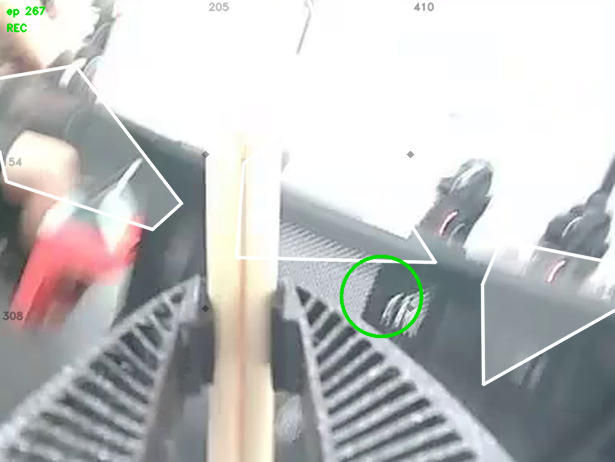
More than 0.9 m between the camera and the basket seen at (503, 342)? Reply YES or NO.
NO
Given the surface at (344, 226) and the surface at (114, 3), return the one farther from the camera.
The surface at (114, 3)
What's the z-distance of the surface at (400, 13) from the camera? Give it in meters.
2.46 m
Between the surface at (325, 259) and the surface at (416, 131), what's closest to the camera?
The surface at (325, 259)
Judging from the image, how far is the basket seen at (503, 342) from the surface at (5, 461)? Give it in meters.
0.49 m
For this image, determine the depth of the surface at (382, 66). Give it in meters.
2.49 m
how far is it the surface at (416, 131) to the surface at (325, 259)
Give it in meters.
1.94 m
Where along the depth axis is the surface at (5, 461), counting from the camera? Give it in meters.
0.09 m
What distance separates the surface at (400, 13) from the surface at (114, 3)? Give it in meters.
1.06 m
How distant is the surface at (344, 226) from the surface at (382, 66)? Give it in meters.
2.09 m
